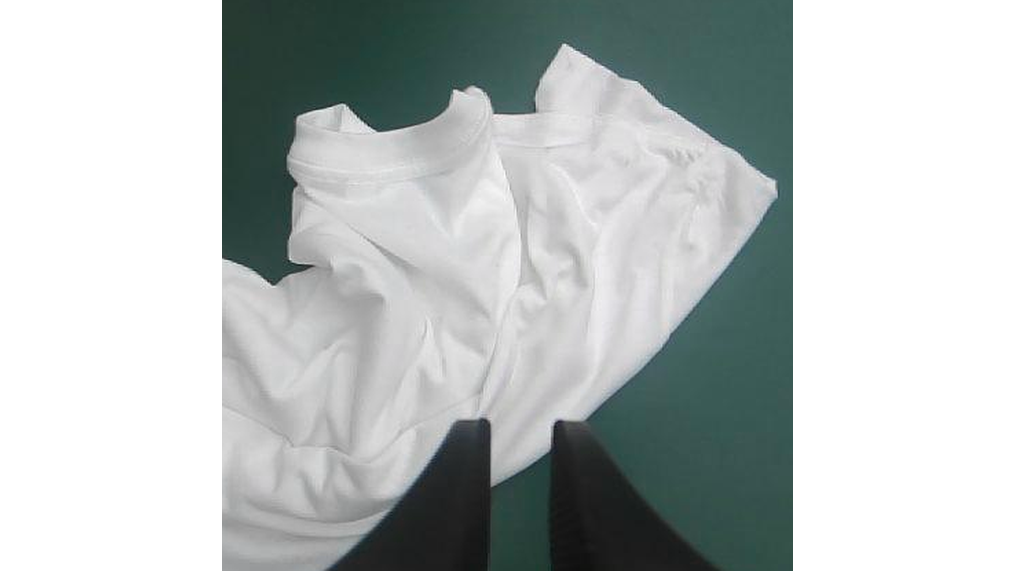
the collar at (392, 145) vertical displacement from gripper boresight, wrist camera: Up: 1.7cm
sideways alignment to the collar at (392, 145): Left: 6.7cm
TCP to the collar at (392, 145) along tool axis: 26.8cm
